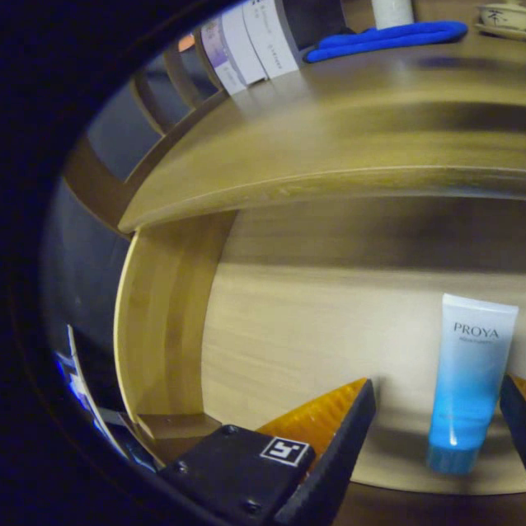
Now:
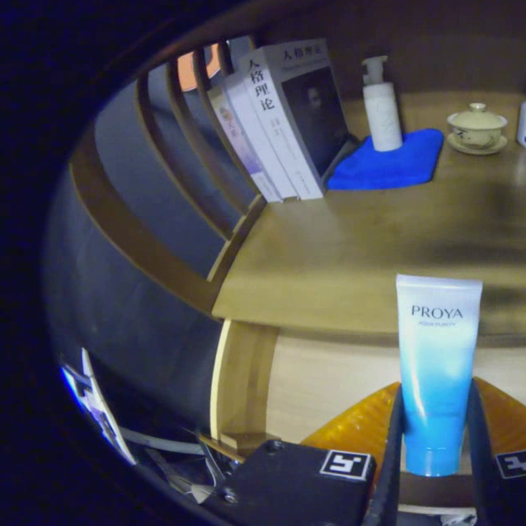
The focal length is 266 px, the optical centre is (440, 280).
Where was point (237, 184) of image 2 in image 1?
[195, 76]
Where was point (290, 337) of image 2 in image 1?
[236, 263]
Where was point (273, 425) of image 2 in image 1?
[211, 404]
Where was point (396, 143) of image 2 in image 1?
[407, 22]
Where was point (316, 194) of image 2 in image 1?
[289, 68]
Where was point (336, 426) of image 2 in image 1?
on the gripper
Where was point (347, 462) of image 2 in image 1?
on the gripper
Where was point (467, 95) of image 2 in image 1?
out of view
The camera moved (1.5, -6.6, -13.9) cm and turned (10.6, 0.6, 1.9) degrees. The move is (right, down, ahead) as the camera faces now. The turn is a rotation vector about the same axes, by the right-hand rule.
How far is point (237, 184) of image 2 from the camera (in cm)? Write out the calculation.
In image 1: (195, 76)
Lens distortion: too large to triangulate
Depth ≈ 24.6 cm
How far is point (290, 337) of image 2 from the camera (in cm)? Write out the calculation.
In image 1: (236, 263)
Lens distortion: too large to triangulate
Depth ≈ 33.0 cm
